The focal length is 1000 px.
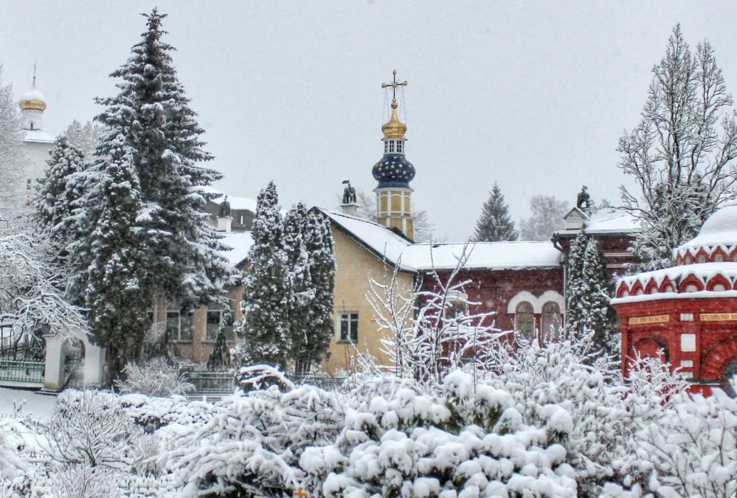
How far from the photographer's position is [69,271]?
1098 inches

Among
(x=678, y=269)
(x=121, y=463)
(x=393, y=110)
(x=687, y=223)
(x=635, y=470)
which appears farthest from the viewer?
(x=393, y=110)

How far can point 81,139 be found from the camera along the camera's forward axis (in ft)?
223

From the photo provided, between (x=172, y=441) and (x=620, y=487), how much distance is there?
451 cm

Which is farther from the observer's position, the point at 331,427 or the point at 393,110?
the point at 393,110

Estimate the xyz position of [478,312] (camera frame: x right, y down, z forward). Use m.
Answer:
(4.13, 2.38, 38.45)

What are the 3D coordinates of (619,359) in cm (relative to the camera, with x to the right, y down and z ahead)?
(499, 219, 2055)

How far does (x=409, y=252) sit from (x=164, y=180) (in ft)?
38.7

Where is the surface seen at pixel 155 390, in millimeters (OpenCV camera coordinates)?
(-5276, 3487, 24498)

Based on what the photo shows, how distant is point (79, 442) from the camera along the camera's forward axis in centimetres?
1321

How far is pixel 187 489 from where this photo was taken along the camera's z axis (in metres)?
8.57

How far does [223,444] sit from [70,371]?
72.6 feet

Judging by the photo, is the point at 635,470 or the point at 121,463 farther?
the point at 121,463

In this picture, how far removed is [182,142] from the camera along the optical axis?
29327 millimetres

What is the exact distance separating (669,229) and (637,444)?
68.3 ft

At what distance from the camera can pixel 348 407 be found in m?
8.60

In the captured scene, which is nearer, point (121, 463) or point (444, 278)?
point (121, 463)

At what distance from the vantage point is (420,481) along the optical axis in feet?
23.7

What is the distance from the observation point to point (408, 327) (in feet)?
46.6

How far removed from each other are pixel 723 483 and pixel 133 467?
403 inches

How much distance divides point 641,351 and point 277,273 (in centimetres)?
1476

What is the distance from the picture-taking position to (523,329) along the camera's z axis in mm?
37051

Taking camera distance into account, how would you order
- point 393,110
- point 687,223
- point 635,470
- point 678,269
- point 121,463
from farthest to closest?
point 393,110 > point 687,223 > point 678,269 > point 121,463 > point 635,470
